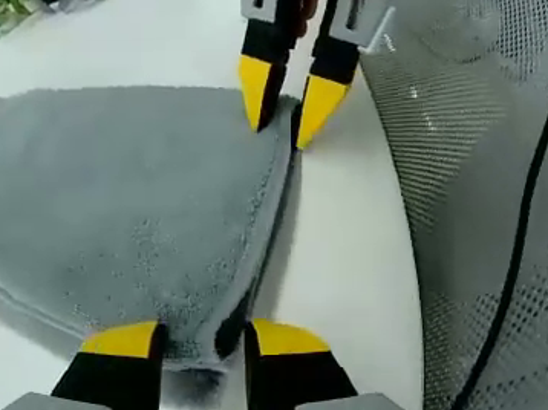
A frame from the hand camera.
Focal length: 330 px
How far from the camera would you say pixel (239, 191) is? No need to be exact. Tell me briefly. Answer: Looking through the camera, pixel (239, 191) is about 16 cm away.
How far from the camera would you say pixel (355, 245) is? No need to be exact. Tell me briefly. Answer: Looking through the camera, pixel (355, 245) is about 16 cm away.
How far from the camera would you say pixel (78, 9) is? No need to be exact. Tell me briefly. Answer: Looking through the camera, pixel (78, 9) is about 47 cm away.
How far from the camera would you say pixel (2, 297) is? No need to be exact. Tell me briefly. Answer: Looking through the camera, pixel (2, 297) is about 12 cm away.
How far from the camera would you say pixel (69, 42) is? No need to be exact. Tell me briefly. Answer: Looking through the camera, pixel (69, 42) is about 35 cm away.
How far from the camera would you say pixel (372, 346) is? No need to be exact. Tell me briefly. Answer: Looking through the camera, pixel (372, 346) is about 13 cm away.
